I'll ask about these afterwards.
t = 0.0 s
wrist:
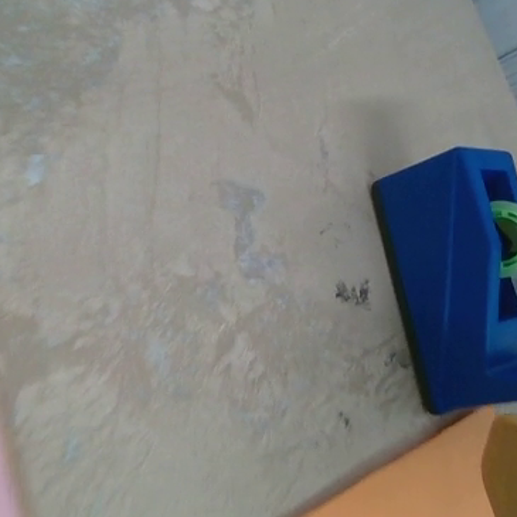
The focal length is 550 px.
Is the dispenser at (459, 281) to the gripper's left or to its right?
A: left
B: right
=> B
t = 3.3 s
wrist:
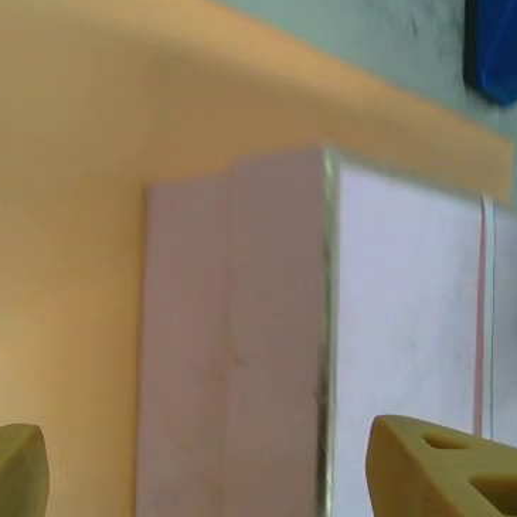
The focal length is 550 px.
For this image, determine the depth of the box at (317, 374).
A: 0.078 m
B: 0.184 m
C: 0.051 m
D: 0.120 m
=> D
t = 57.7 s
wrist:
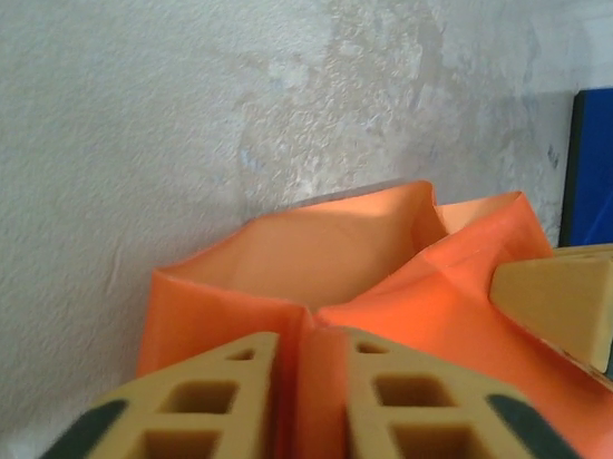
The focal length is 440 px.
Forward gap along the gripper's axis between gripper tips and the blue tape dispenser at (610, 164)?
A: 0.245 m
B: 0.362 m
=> A
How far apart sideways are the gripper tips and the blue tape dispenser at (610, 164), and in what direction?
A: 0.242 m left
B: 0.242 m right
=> B
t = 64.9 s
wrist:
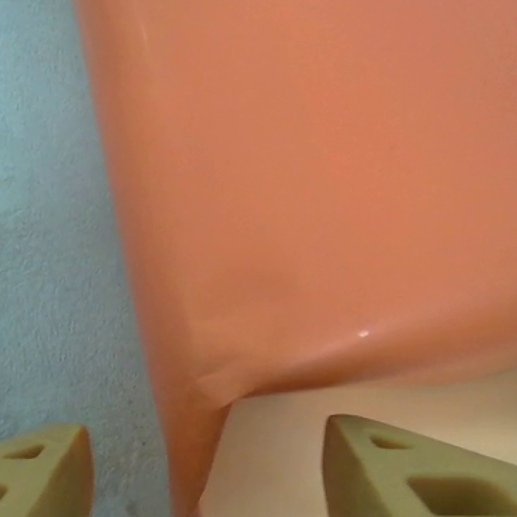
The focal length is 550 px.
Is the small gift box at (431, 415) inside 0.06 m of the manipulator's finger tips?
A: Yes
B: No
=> B
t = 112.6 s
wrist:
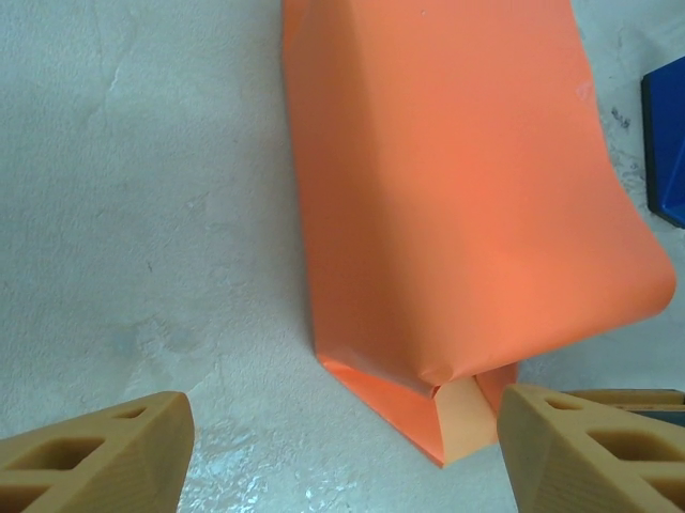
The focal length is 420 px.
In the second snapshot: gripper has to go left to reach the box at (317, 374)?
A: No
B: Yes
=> A
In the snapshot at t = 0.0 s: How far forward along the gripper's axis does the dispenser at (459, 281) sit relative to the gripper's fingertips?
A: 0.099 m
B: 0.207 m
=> B
